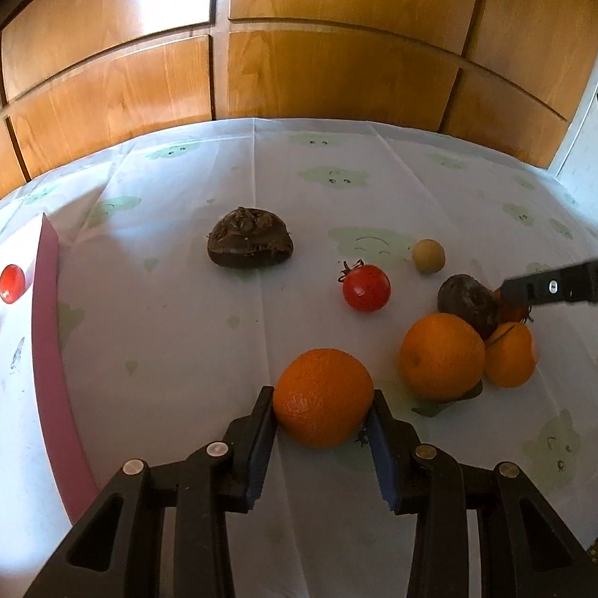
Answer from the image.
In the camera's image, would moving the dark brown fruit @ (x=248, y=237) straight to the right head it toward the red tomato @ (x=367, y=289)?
yes
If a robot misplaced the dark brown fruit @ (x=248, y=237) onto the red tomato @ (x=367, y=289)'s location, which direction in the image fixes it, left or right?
left
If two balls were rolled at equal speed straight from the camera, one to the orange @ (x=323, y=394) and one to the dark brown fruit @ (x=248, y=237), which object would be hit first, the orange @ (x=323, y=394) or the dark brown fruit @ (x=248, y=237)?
the orange
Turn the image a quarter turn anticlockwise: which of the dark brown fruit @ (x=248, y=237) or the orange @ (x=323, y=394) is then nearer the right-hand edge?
the orange
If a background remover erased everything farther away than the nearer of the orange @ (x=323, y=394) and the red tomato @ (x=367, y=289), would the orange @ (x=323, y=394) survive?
yes
